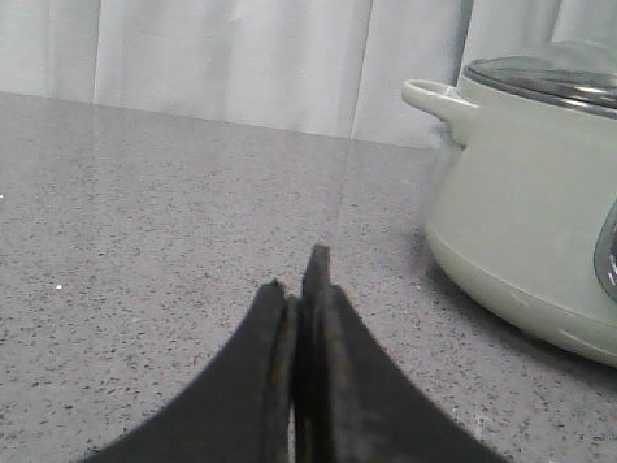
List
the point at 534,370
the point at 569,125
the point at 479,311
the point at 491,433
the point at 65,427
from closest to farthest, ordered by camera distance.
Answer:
the point at 65,427, the point at 491,433, the point at 569,125, the point at 534,370, the point at 479,311

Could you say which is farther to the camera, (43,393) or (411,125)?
(411,125)

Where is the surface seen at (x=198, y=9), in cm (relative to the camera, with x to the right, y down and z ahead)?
(-12.8, -25.7, 72.4)

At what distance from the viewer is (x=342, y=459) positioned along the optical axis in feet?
0.226

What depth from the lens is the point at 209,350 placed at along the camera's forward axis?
1.009ft

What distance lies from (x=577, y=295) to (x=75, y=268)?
26.8 centimetres

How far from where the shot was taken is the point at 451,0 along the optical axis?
0.722 metres

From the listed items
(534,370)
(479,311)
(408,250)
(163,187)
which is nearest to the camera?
(534,370)

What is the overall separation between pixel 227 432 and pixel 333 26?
2.339 feet

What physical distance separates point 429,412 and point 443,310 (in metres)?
0.309

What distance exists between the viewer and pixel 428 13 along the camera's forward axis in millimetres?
725

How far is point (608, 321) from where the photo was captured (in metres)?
0.308

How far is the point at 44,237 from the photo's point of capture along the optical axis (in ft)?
1.313

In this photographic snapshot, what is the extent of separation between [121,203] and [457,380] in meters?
0.280

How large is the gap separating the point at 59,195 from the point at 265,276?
7.26 inches

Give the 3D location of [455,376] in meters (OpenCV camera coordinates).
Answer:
(0.071, 0.070, 0.315)

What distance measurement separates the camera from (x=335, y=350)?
3.76 inches

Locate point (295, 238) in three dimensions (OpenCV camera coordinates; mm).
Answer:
(-9, 5, 453)

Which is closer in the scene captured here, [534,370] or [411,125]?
[534,370]

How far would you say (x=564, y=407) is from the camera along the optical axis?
0.305 meters

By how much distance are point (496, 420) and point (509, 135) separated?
0.456 feet

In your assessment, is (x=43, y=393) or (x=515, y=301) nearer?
(x=43, y=393)

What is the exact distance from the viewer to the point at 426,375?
313 millimetres
